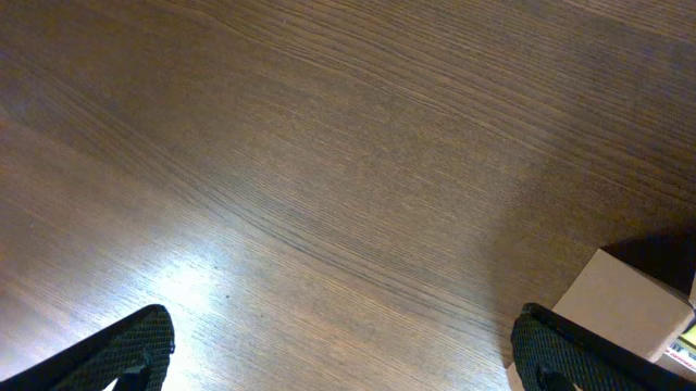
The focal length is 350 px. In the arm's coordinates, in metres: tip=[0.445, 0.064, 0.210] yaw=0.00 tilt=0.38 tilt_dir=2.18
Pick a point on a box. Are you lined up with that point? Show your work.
Box: pixel (629, 307)
Going straight down, the gripper lands at: (404, 199)
Error right in the image ~ 0.144 m
Error up in the image ~ -0.051 m
Image right, in the arm's axes = (cos(yaw), sin(yaw)) = (cos(0.00), sin(0.00)) = (1.000, 0.000)
Image up, in the arm's axes = (-sin(yaw), cos(yaw)) = (0.000, 1.000)
Move = error right * image right + error up * image up = 0.144 * (1.000, 0.000) + (-0.051) * (0.000, 1.000) = (0.144, -0.051) m
Goal = tip + move = (0.445, 0.064) + (0.144, -0.051) = (0.589, 0.013) m
Distance to move = sqrt(0.144**2 + (-0.051)**2) = 0.153 m
Lined up (within 0.02 m)? 0.153 >= 0.02, so no
